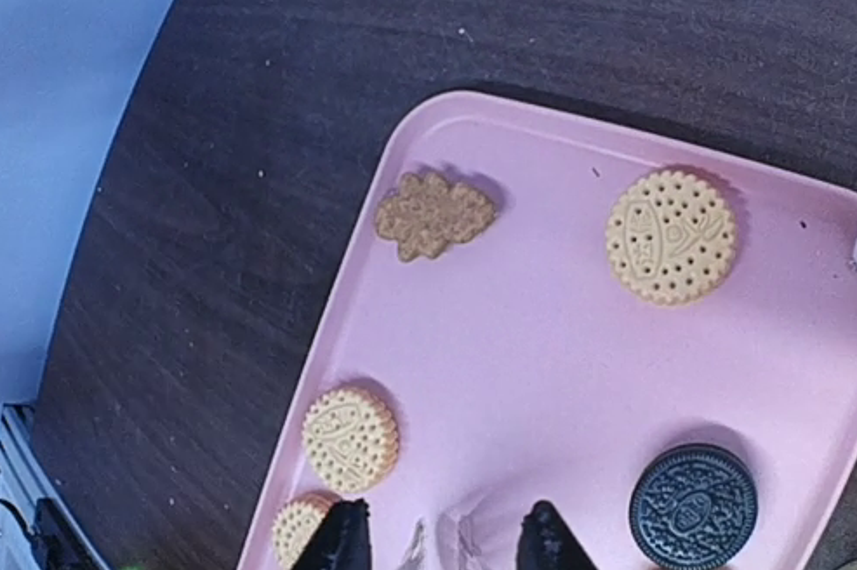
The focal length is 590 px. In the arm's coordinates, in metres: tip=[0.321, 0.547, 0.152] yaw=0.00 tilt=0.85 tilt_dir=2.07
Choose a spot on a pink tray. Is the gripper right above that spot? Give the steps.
Pink tray: at (539, 384)
Going straight down, the gripper lands at: (611, 447)
Gap right in the image ≈ -0.027 m
Gap up in the image ≈ 0.025 m
Image right, in the arm's axes = (cos(yaw), sin(yaw)) = (cos(0.00), sin(0.00)) = (1.000, 0.000)
Image up, in the arm's axes = (-sin(yaw), cos(yaw)) = (0.000, 1.000)
Move = gap right × image right + gap up × image up = -0.027 × (1.000, 0.000) + 0.025 × (0.000, 1.000) = (-0.027, 0.025) m
New position = tip + move = (0.321, 0.547) + (-0.027, 0.025) = (0.294, 0.572) m
Length of the move = √((-0.027)² + 0.025²) = 0.037 m
Lined up (within 0.02 m)? 0.037 ≥ 0.02, so no
